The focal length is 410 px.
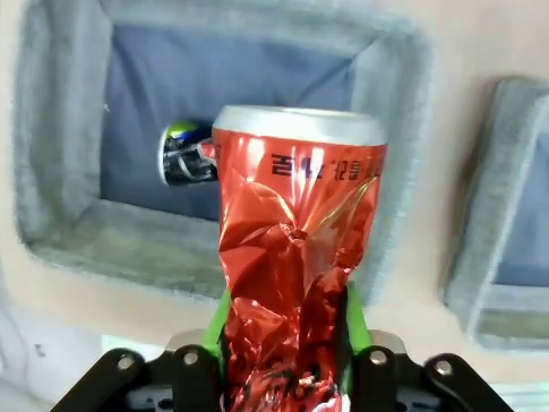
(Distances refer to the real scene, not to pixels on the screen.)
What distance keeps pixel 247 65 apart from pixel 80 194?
0.621 ft

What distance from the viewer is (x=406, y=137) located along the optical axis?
259 millimetres

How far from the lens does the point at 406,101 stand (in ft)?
0.874

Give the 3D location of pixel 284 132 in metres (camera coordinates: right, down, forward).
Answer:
(0.003, -0.019, 0.106)

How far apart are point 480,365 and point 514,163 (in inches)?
10.26

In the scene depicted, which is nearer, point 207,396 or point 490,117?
point 207,396

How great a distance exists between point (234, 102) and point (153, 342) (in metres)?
0.264

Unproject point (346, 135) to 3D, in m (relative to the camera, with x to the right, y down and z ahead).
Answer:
(0.020, -0.019, 0.109)

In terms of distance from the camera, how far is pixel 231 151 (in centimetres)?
11.3

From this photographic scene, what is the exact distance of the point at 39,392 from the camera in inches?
66.68

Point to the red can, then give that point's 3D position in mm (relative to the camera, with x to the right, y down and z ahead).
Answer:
(297, 222), at (6, 4, 110)

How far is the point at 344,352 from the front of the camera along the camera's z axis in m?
0.116

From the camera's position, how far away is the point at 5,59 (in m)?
0.323

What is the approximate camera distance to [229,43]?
0.307m

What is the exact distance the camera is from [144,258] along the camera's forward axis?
0.329 metres

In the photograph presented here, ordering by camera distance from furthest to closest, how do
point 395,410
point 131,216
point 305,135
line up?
1. point 131,216
2. point 305,135
3. point 395,410

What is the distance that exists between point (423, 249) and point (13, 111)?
14.20 inches

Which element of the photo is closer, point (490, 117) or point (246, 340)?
point (246, 340)
